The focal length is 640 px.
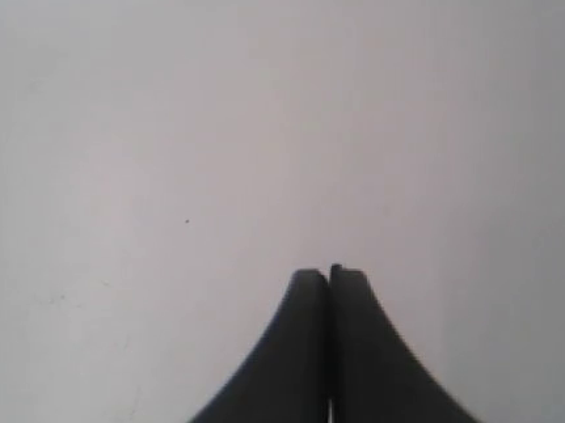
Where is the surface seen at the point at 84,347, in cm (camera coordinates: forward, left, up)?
(24.0, 7.0, -4.7)

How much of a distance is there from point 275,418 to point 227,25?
0.210 metres

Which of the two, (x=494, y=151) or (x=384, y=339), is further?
(x=494, y=151)

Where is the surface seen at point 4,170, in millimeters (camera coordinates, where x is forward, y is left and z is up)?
(252, 105, 16)

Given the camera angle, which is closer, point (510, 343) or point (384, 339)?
point (384, 339)

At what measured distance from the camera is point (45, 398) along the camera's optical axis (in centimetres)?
23.8

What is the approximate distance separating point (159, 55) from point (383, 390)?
0.207m

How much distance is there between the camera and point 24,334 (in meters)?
0.242

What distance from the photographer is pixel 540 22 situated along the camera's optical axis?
253 mm

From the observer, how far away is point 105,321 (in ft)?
0.793

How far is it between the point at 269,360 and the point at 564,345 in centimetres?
18.0

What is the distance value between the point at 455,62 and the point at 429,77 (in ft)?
0.042

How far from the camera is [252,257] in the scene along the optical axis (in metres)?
0.243

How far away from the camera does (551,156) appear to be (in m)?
0.244

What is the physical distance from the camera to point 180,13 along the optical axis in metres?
0.260

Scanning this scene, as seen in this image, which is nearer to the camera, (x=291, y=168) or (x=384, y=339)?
(x=384, y=339)

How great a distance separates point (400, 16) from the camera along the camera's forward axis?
10.07 inches

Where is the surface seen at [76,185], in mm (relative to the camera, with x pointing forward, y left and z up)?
(250, 78, 10)

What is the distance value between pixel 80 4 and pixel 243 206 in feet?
0.353

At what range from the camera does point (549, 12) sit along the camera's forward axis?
25.3cm

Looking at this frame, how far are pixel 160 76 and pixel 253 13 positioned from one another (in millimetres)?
46
